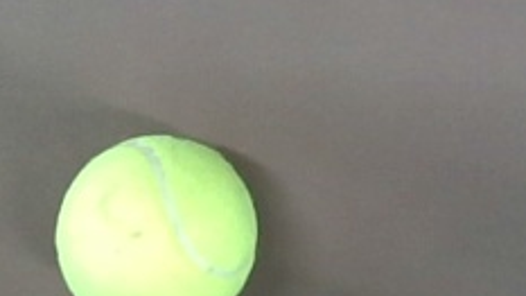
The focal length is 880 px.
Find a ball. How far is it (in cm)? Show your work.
Position in the image: (154, 236)
Edge pixels: (64, 282), (248, 190)
Span in the image = sqrt((248 - 64)**2 + (282 - 190)**2) = 206 px
Real span ~ 6.3 cm
Depth = focal length * real span / span in the image = 880 * 6.3 / 206 = 26.9 cm
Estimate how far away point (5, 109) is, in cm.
31.2
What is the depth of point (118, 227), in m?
0.256
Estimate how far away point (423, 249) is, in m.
0.319
